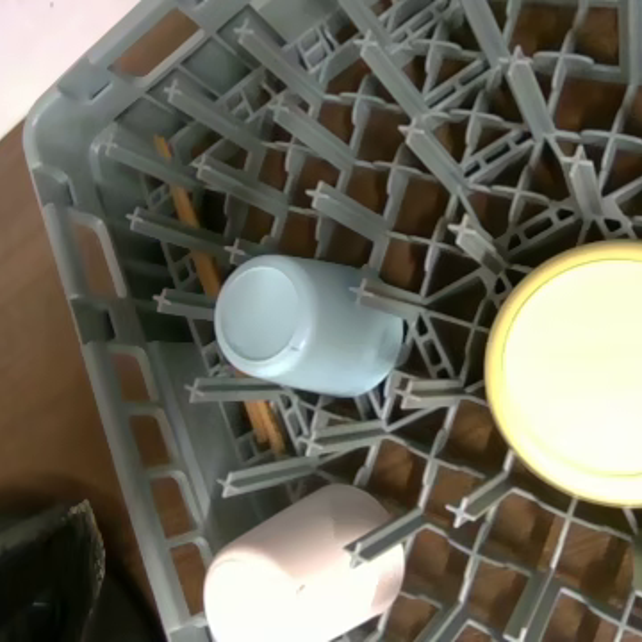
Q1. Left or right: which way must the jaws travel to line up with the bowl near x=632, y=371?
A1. right

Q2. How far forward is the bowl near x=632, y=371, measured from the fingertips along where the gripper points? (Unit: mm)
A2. approx. 118 mm

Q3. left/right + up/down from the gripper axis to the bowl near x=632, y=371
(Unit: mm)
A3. right by 97 mm, down by 37 mm

